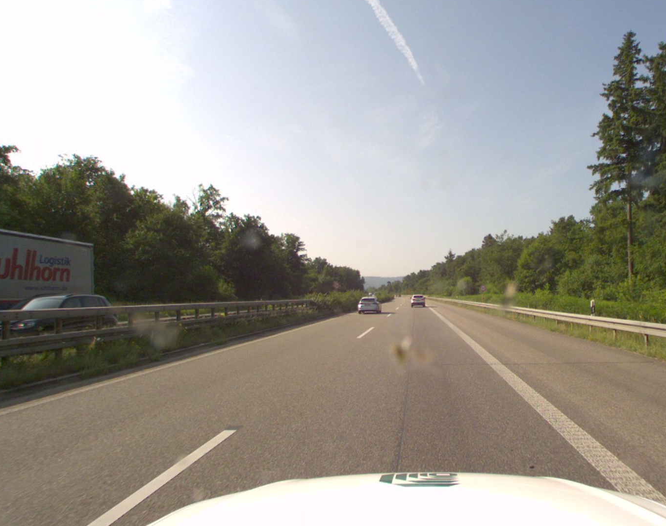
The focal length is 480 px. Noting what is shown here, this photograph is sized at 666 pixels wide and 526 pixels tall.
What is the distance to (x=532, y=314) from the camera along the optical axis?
77.3 feet

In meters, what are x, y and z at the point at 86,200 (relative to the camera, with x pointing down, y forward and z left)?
(-6.98, 62.27, 28.09)

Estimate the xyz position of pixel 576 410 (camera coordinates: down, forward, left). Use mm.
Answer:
(1885, 5645, -3178)

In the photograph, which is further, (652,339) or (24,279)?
(24,279)

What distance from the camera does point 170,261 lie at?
6188 centimetres

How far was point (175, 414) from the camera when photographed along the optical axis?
22.2 feet

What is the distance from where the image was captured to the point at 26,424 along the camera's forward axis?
657cm

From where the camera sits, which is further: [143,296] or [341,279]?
[143,296]

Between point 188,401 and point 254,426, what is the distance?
1970mm

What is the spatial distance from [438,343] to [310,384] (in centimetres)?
708

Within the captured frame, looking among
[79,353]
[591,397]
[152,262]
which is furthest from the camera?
[152,262]

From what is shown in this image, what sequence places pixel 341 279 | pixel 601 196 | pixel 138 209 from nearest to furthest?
pixel 341 279, pixel 601 196, pixel 138 209

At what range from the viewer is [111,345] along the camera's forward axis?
12010 millimetres

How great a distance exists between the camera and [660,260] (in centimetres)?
4304

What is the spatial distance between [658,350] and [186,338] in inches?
505

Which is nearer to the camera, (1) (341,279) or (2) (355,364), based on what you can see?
(2) (355,364)

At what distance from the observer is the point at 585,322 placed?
50.4 feet

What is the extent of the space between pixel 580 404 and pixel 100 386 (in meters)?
8.14

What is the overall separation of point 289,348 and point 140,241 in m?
52.2

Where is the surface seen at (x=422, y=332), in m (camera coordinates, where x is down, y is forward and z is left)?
(2.86, 19.41, -3.87)

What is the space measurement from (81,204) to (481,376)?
62.0m

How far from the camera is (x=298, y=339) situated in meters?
17.2

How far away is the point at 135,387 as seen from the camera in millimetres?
8904
